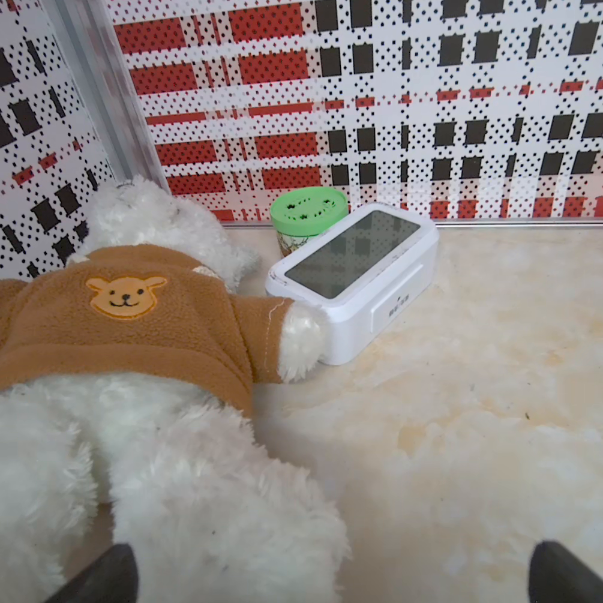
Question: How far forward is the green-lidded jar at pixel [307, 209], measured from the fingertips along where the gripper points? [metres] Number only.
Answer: 0.320

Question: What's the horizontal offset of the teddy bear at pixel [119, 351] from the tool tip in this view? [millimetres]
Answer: 103 left

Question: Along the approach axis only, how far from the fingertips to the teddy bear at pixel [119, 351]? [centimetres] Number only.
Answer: 11.2

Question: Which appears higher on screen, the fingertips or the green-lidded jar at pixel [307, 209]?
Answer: The green-lidded jar at pixel [307, 209]

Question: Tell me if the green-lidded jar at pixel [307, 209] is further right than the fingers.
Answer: No

